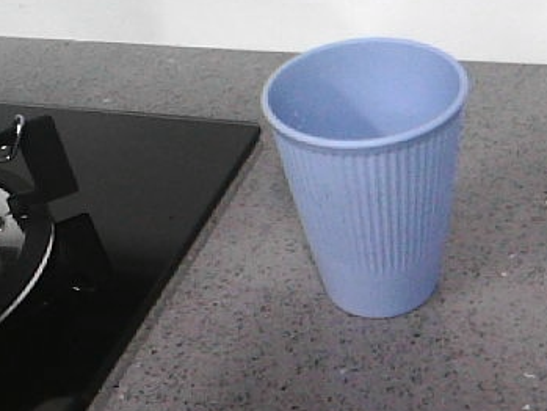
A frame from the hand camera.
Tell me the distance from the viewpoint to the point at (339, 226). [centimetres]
30.4
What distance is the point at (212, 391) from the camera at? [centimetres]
33.1
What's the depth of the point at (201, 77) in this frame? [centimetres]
55.1
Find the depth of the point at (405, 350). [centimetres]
33.1
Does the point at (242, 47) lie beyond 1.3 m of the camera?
No.
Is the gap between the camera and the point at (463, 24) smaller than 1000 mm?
Yes.
